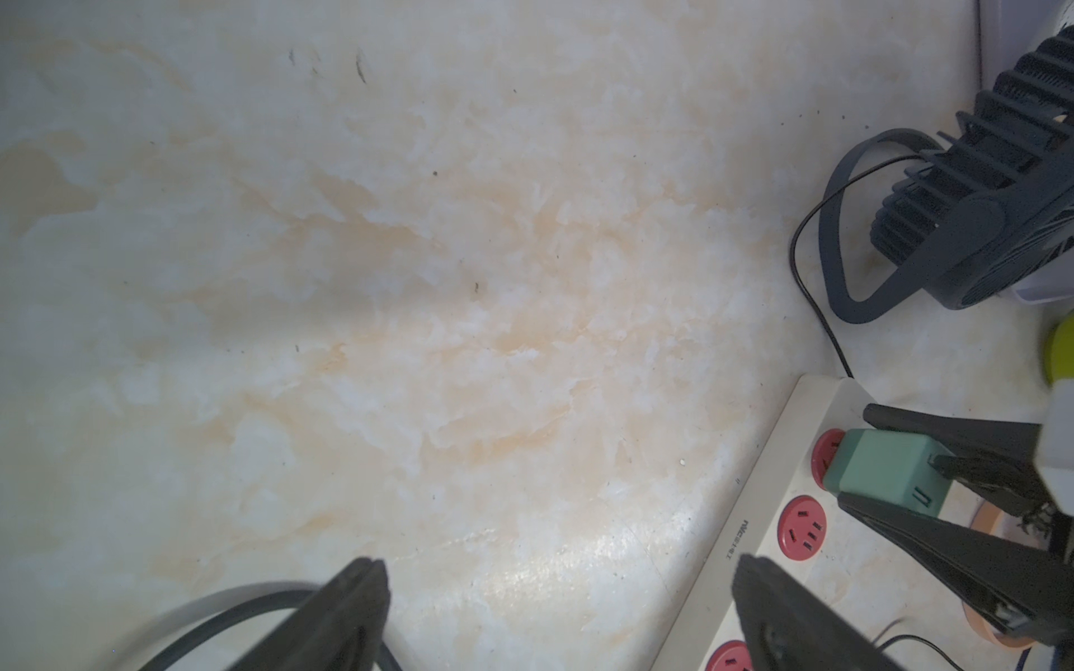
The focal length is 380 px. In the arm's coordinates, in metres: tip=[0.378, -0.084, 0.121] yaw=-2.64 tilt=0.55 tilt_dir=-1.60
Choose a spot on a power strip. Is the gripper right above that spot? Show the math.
Power strip: at (781, 513)
Spot straight below the gripper: (487, 453)
Offset right in the image ≈ 0.169 m
Offset up in the image ≈ -0.040 m
Image right, in the arm's axes = (cos(yaw), sin(yaw)) = (cos(-2.64), sin(-2.64)) = (-0.877, -0.481)
Image up, in the arm's axes = (-sin(yaw), cos(yaw)) = (0.481, -0.877)
Move = offset right × image right + offset up × image up = 0.169 × (-0.877, -0.481) + (-0.040) × (0.481, -0.877) = (-0.167, -0.046) m
Target = tip + move = (0.378, -0.084) + (-0.167, -0.046) = (0.211, -0.130) m
Distance to move = √((-0.167)² + (-0.046)²) = 0.173 m
Lined up (within 0.02 m)? 0.173 ≥ 0.02, so no
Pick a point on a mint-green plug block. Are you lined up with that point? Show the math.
Mint-green plug block: at (878, 467)
Spot straight below the gripper: (487, 453)
Offset right in the image ≈ 0.197 m
Offset up in the image ≈ -0.007 m
Image right, in the arm's axes = (cos(yaw), sin(yaw)) = (cos(-2.64), sin(-2.64)) = (-0.877, -0.481)
Image up, in the arm's axes = (-sin(yaw), cos(yaw)) = (0.481, -0.877)
Move = offset right × image right + offset up × image up = 0.197 × (-0.877, -0.481) + (-0.007) × (0.481, -0.877) = (-0.176, -0.089) m
Target = tip + move = (0.378, -0.084) + (-0.176, -0.089) = (0.202, -0.173) m
Distance to move = √((-0.176)² + (-0.089)²) = 0.197 m
Lined up (within 0.02 m)? 0.197 ≥ 0.02, so no
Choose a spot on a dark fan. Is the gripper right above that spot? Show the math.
Dark fan: at (975, 222)
Spot straight below the gripper: (487, 453)
Offset right in the image ≈ 0.225 m
Offset up in the image ≈ 0.108 m
Image right, in the arm's axes = (cos(yaw), sin(yaw)) = (cos(-2.64), sin(-2.64)) = (-0.877, -0.481)
Image up, in the arm's axes = (-sin(yaw), cos(yaw)) = (0.481, -0.877)
Move = offset right × image right + offset up × image up = 0.225 × (-0.877, -0.481) + 0.108 × (0.481, -0.877) = (-0.145, -0.203) m
Target = tip + move = (0.378, -0.084) + (-0.145, -0.203) = (0.233, -0.287) m
Distance to move = √((-0.145)² + (-0.203)²) = 0.249 m
Lined up (within 0.02 m)? 0.249 ≥ 0.02, so no
